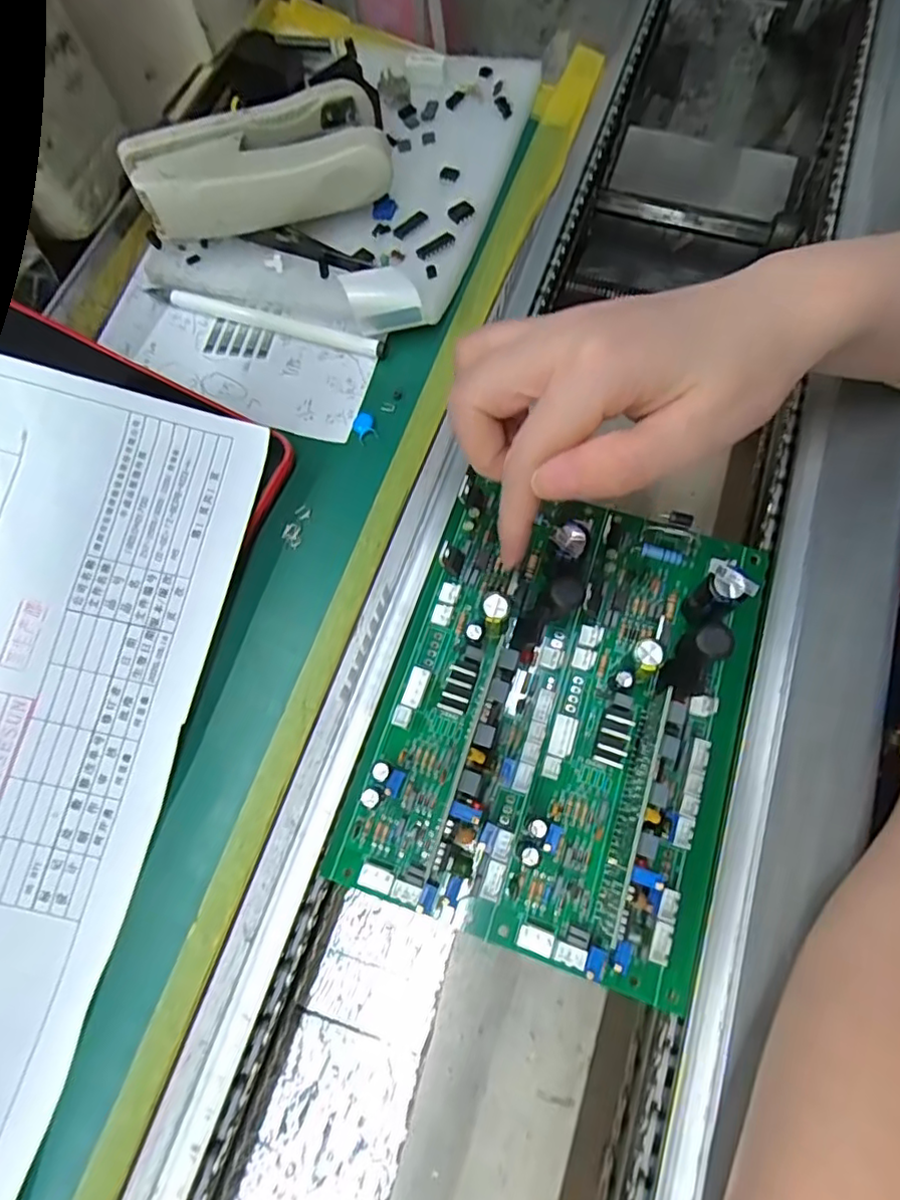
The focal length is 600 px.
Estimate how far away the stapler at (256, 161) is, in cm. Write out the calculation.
Opposite edges: (139, 201), (385, 133)
True size across the line of sight ≈ 11.9 cm
Size in pixels = sqrt((385 - 139)^2 + (201 - 133)^2) = 255 px
Depth = focal length * true size / size in pixels = 600 * 11.9 / 255 = 28.0 cm
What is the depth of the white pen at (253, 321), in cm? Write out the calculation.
Opposite edges: (145, 291), (383, 351)
True size across the line of sight ≈ 11.9 cm
Size in pixels = sqrt((383 - 145)^2 + (351 - 291)^2) = 245 px
Depth = focal length * true size / size in pixels = 600 * 11.9 / 245 = 29.1 cm
